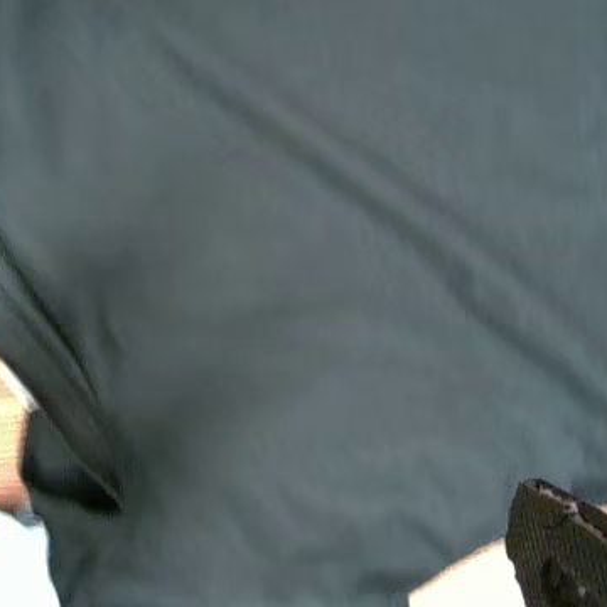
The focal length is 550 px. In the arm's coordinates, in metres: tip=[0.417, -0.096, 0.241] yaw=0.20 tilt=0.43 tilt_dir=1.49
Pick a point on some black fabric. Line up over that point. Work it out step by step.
Black fabric: pixel (304, 218)
Where the gripper would land: (200, 340)
Error right in the picture ≈ 0.066 m
Error up in the picture ≈ 0.077 m
Picture right, in the arm's axes = (cos(yaw), sin(yaw)) = (cos(0.20), sin(0.20)) = (0.980, 0.199)
Picture up, in the arm's axes = (-sin(yaw), cos(yaw)) = (-0.199, 0.980)
Move = error right × picture right + error up × picture up = 0.066 × (0.980, 0.199) + 0.077 × (-0.199, 0.980) = (0.049, 0.089) m
New position = tip + move = (0.417, -0.096) + (0.049, 0.089) = (0.466, -0.007) m
Distance to move = √(0.049² + 0.089²) = 0.102 m
Lined up before moving (within 0.02 m)? 0.102 ≥ 0.02, so no
